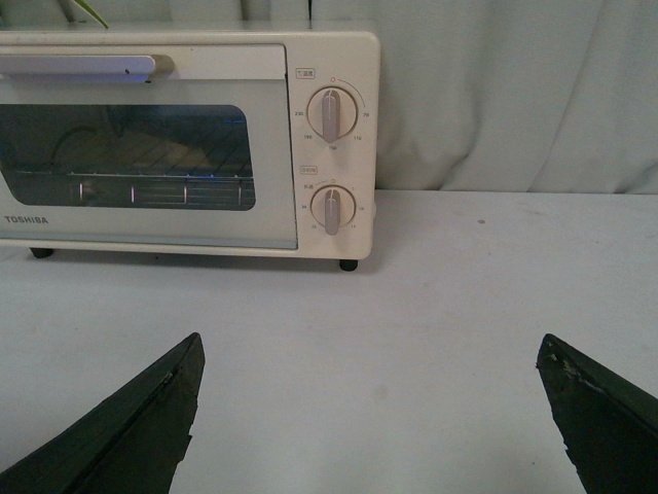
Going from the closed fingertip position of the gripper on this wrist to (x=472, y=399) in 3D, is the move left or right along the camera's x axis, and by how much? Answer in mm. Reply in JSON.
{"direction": "right", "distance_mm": 85}

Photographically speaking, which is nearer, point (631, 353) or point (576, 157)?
point (631, 353)

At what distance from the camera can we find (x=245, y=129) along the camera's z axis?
0.303m

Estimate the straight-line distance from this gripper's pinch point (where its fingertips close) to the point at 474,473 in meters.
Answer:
0.173

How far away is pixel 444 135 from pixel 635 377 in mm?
320

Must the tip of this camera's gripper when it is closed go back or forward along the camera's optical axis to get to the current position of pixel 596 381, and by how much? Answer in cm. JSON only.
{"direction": "back", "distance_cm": 2.1}

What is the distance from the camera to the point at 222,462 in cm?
22.6

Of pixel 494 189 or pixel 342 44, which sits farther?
pixel 494 189

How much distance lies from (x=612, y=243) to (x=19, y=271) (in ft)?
1.967

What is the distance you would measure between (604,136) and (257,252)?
0.439 metres

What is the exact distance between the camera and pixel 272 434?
9.49 inches

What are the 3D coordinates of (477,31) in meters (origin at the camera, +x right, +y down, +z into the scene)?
(0.157, -0.235, 0.432)

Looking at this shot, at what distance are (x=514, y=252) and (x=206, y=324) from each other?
0.309m

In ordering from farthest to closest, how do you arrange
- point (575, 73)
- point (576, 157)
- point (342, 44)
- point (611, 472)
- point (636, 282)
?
point (576, 157), point (575, 73), point (636, 282), point (342, 44), point (611, 472)

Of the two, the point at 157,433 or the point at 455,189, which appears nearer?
the point at 157,433

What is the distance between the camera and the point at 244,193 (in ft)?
1.088

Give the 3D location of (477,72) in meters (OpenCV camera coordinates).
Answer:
(0.165, -0.200, 0.453)

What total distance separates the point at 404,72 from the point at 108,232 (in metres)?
0.349

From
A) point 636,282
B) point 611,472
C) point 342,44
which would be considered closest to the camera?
point 611,472

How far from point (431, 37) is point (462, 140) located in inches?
4.85

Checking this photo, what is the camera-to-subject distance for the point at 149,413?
0.074m

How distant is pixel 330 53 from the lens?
0.269 meters

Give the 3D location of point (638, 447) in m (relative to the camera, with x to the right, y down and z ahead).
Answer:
(0.054, 0.034, 0.071)

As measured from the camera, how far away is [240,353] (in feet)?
0.973

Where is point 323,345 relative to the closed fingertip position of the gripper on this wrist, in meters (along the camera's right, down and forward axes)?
(-0.012, 0.047, 0.204)

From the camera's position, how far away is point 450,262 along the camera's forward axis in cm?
40.1

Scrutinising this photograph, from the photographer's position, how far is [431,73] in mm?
457
